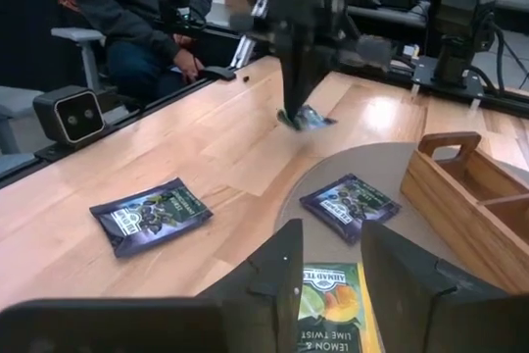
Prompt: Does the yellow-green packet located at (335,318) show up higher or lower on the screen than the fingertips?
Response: lower

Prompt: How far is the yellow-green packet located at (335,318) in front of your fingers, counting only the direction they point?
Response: 2.4 in

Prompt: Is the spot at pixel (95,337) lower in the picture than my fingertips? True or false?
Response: true

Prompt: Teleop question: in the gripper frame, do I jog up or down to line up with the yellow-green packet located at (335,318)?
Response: down

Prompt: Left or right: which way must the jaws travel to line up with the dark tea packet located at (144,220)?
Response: left

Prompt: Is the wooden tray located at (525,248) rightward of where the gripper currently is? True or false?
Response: true

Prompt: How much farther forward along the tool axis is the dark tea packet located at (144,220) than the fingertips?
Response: 4.9 in

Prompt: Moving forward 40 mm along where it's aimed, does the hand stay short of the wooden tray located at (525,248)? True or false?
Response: true

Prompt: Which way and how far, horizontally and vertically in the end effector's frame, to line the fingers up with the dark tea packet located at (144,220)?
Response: 5.4 in left, 2.5 in down

